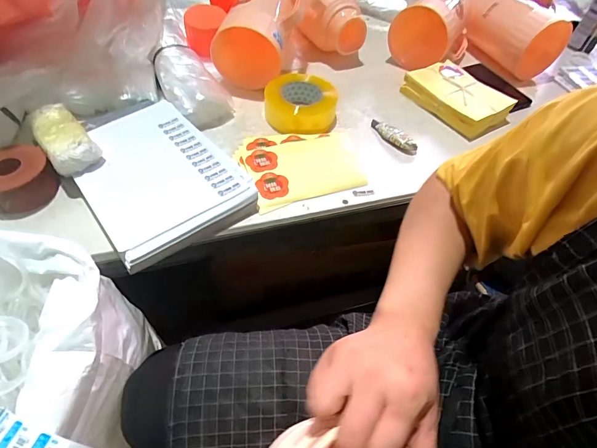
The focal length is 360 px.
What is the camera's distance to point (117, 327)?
16.89 inches

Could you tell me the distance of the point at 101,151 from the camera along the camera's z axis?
22.06 inches

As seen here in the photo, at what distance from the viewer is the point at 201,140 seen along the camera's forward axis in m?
0.607

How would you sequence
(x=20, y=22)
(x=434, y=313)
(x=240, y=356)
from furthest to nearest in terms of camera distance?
(x=20, y=22) > (x=240, y=356) > (x=434, y=313)

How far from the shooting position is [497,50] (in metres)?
0.833

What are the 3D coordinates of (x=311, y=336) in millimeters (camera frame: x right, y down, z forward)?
(17, 143, 459)

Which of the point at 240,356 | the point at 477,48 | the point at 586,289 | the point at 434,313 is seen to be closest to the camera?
the point at 586,289

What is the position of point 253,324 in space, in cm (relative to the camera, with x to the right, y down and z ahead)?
(-12.2, 27.4, 98.4)

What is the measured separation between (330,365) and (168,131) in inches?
19.48

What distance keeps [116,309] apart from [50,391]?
13.3 centimetres

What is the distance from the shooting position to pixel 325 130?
0.693m

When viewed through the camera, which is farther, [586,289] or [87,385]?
[87,385]

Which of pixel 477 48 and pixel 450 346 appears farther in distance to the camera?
pixel 477 48

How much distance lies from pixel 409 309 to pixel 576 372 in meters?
0.135

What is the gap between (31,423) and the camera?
0.306 m

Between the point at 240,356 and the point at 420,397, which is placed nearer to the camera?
the point at 420,397

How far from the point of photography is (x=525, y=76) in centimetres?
85.0

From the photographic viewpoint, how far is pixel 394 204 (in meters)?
0.620

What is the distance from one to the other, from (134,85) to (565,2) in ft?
4.378

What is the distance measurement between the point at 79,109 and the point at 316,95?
44.7cm

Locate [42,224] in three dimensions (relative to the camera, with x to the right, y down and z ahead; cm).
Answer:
(-37.7, 0.1, 53.2)

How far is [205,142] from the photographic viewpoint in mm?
604

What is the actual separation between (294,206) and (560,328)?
15.38 inches
